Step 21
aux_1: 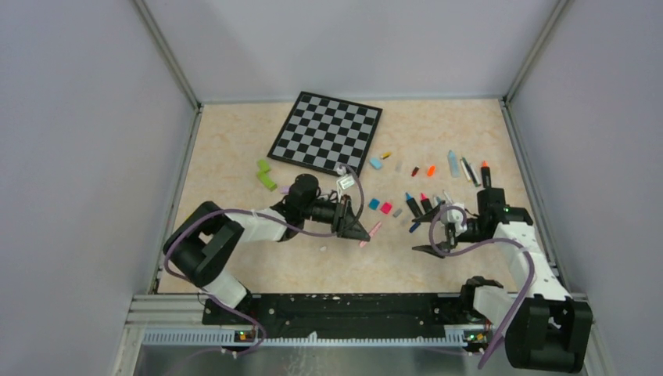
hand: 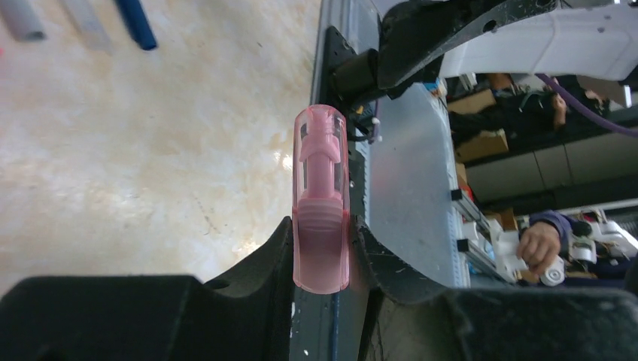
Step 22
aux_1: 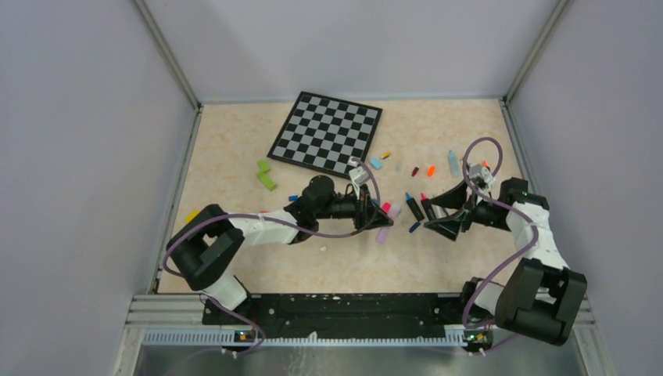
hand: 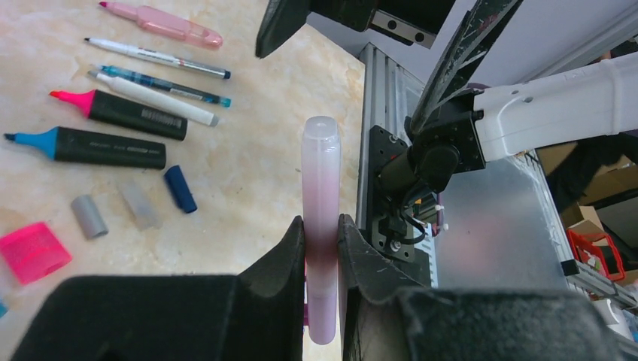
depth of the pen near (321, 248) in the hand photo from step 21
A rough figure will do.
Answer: Roughly 13 cm
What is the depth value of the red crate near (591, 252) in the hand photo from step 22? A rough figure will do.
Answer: Roughly 239 cm
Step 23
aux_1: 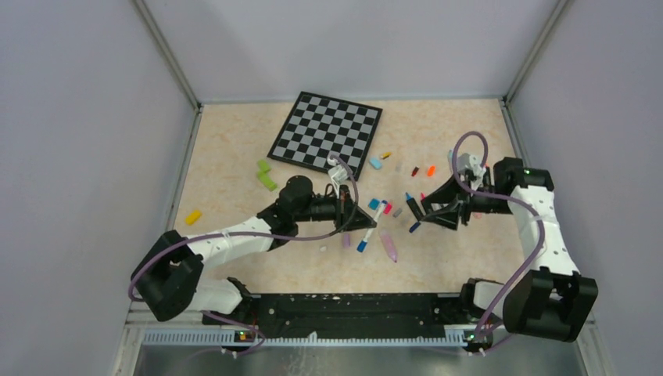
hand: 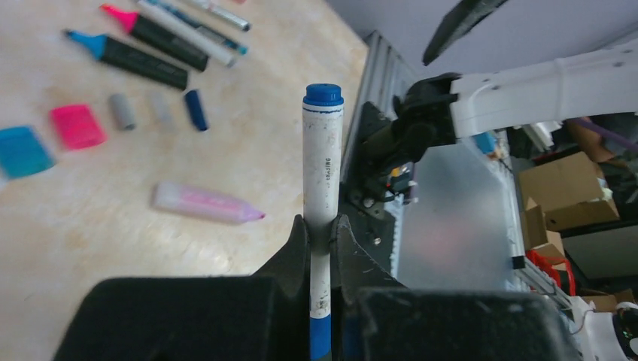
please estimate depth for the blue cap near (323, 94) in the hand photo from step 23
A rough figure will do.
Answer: Roughly 12 cm
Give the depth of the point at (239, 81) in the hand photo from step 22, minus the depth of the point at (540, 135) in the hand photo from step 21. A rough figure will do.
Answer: -322 cm
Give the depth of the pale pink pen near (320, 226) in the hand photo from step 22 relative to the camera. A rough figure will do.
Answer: Roughly 12 cm
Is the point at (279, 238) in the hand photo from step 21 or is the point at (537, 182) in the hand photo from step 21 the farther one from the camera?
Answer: The point at (537, 182) in the hand photo from step 21
